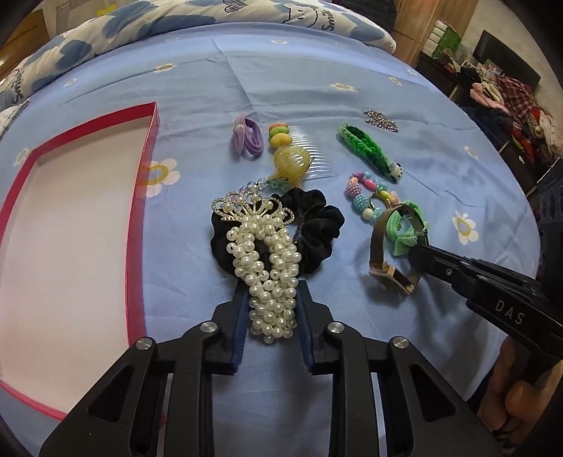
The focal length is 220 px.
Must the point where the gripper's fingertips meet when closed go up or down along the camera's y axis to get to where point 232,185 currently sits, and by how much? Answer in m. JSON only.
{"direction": "up", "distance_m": 0.072}

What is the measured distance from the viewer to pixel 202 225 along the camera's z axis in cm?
14.7

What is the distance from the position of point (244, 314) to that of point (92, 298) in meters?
0.11

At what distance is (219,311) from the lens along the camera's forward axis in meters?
0.09

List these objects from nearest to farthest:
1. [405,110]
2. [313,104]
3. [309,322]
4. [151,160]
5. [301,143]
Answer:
1. [309,322]
2. [151,160]
3. [301,143]
4. [313,104]
5. [405,110]

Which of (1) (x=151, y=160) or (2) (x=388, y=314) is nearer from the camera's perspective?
(2) (x=388, y=314)

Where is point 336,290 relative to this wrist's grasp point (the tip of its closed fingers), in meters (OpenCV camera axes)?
(0.042, 0.004, 0.003)

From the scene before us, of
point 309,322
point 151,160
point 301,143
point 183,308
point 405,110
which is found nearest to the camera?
point 309,322

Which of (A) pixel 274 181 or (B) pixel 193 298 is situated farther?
(A) pixel 274 181

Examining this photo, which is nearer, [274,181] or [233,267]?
[233,267]

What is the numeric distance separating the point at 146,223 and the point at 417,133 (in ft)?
1.31

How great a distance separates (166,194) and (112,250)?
0.200ft

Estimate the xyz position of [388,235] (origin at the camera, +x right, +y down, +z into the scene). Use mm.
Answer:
(97, 4, 161)

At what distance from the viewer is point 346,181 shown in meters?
0.19

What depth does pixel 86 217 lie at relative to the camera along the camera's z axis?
5.29 inches

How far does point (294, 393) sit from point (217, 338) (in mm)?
64

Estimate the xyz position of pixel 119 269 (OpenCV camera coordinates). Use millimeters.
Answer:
(-103, 26, 120)

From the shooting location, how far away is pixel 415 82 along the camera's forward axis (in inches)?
19.48

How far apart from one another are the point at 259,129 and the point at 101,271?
19.0 centimetres

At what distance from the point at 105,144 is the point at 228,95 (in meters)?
0.17

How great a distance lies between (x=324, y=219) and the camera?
0.14m

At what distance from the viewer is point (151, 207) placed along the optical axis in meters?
0.15

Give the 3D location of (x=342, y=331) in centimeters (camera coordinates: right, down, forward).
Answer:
(2.7, 3.9, 7.5)

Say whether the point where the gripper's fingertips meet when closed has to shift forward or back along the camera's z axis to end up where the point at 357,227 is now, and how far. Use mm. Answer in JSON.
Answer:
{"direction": "forward", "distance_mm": 33}

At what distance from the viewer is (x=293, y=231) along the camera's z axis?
5.78 inches

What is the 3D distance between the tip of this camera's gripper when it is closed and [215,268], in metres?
0.04

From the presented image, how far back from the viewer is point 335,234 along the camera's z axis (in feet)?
0.46
